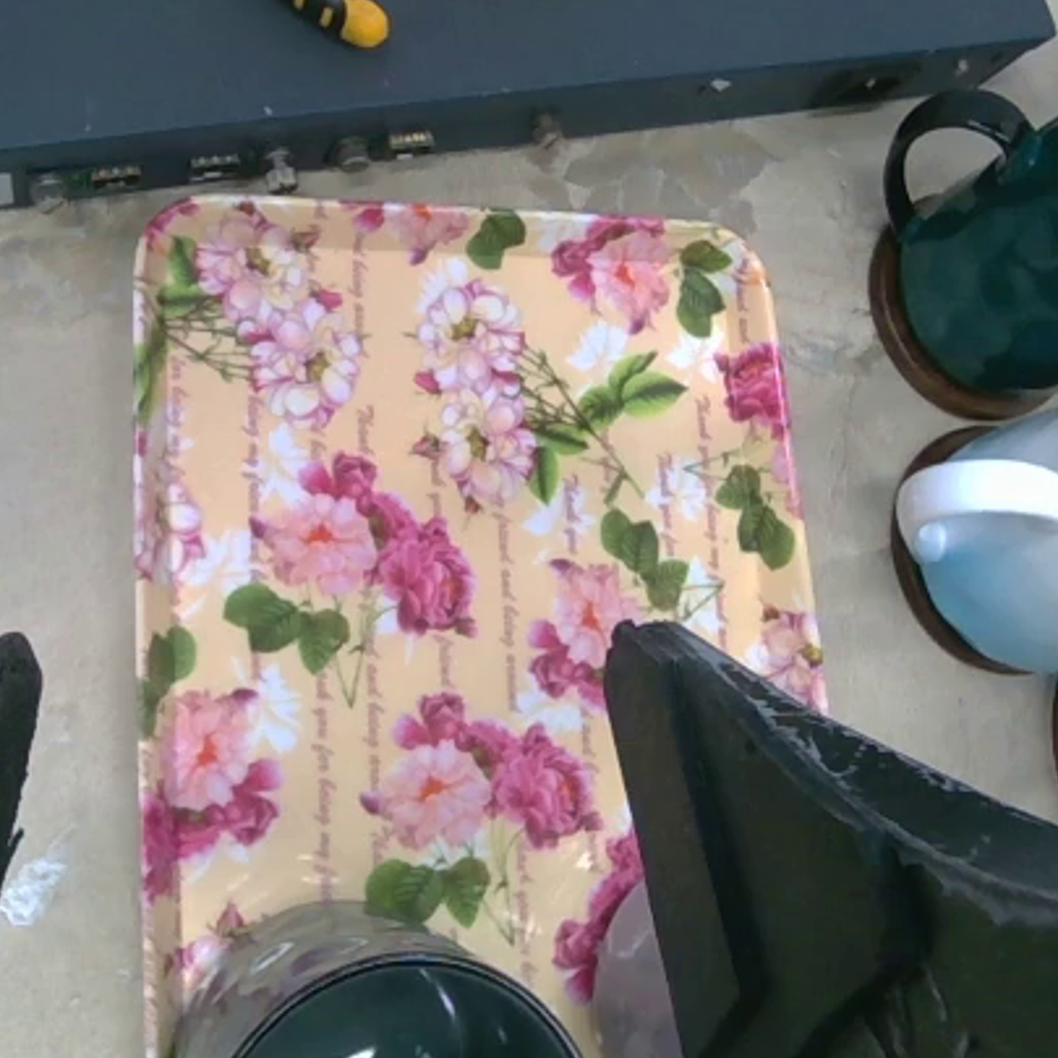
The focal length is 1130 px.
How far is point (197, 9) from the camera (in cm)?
31.9
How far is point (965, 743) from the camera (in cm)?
38.7
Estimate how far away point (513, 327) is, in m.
0.371
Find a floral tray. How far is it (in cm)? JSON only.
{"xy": [463, 448], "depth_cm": 35.7}
